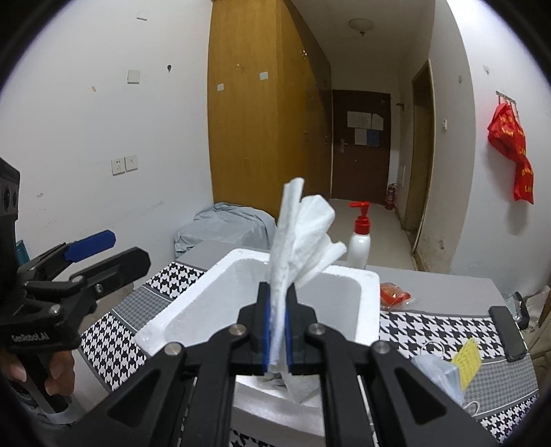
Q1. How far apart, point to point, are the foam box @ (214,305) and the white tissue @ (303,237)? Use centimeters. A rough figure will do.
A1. approx. 14cm

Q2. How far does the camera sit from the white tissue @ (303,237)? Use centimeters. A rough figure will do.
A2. approx. 12cm

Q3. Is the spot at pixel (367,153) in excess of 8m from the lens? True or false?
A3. false

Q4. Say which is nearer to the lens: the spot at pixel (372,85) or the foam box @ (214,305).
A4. the foam box @ (214,305)

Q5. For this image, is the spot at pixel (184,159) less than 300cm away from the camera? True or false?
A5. true

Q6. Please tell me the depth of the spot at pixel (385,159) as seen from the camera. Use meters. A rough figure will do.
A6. approx. 3.15m

